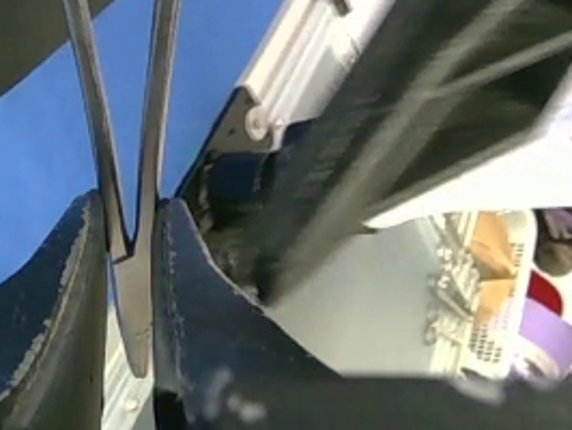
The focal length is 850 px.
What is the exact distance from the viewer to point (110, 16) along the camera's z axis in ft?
1.92

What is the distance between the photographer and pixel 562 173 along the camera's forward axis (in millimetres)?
498

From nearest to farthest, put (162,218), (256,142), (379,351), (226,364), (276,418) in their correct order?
(276,418)
(226,364)
(162,218)
(256,142)
(379,351)

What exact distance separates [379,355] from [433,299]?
0.16 metres

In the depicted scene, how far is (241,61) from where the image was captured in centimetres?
73.4

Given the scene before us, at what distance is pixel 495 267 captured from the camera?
4.627 feet

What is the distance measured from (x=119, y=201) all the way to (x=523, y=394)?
106 mm

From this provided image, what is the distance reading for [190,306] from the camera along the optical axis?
0.10m

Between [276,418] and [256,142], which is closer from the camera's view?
[276,418]

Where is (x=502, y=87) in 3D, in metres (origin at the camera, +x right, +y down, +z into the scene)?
(0.039, -0.024, 0.160)

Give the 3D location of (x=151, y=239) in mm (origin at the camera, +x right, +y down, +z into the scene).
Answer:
(-20, 4, 124)

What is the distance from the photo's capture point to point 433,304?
1080 millimetres

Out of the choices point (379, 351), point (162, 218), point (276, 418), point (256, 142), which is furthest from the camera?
point (379, 351)

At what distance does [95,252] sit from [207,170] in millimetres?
561

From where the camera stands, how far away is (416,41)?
0.13 m

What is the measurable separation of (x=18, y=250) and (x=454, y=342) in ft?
2.37

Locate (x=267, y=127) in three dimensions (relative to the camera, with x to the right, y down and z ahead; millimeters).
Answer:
(-17, -79, 765)

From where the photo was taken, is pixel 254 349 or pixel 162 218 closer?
pixel 254 349

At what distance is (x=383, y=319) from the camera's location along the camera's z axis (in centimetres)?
96.3

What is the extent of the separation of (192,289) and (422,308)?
38.35 inches

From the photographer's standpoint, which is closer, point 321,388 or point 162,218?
point 321,388

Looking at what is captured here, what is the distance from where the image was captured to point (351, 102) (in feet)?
0.42

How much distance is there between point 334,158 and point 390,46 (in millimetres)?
19
